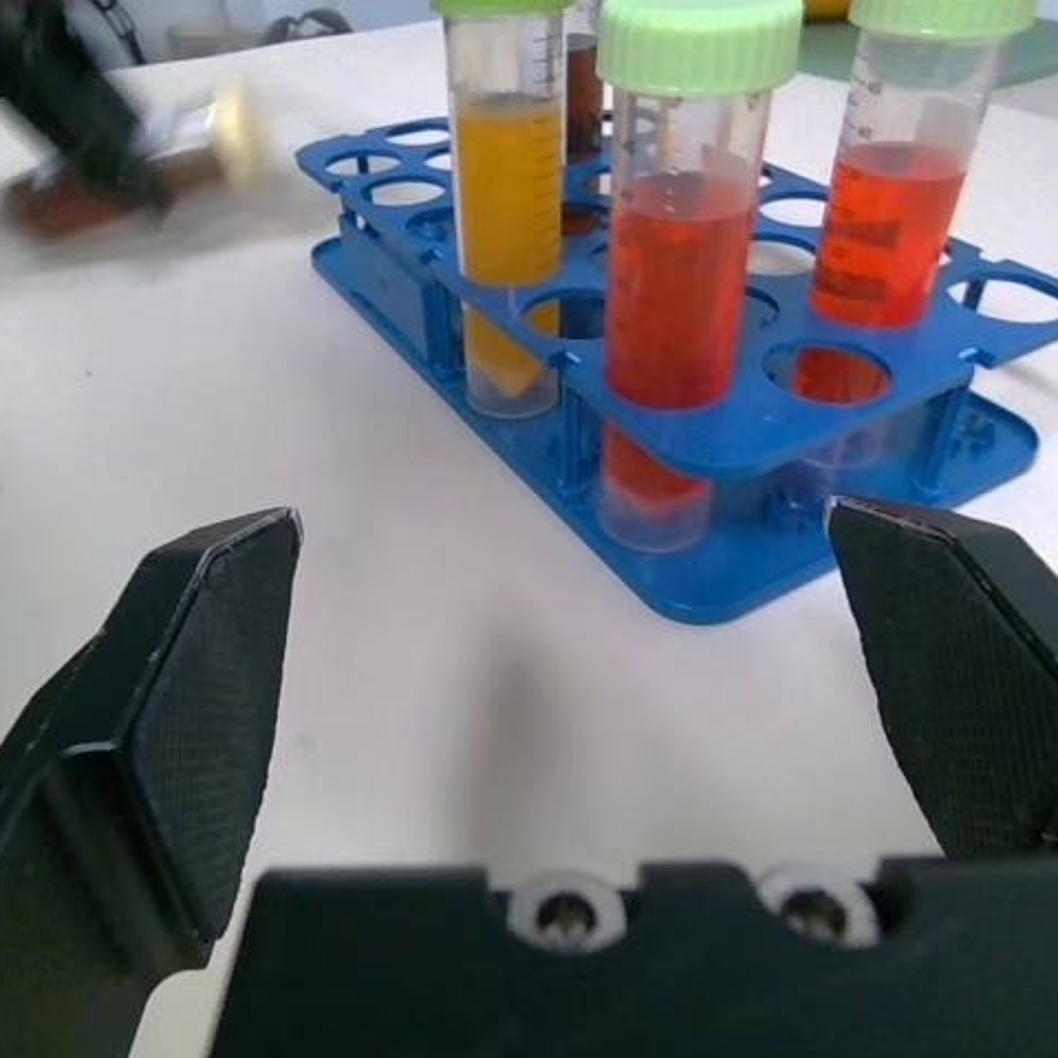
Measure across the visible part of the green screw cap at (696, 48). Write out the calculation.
Real size ≈ 3.1 cm
Edge pixels: (598, 48), (796, 48)
Apparent size = 796 - 598 = 198 px
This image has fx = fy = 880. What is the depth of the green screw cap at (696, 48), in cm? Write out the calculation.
Depth = focal length * real size / apparent size = 880 * 3.1 / 198 = 13.8 cm
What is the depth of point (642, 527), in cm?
19.9
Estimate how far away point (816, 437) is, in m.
0.170
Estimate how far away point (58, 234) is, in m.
0.374
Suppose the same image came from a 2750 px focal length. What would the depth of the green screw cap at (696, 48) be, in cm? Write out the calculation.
Depth = focal length * real size / apparent size = 2750 * 3.1 / 198 = 43.1 cm
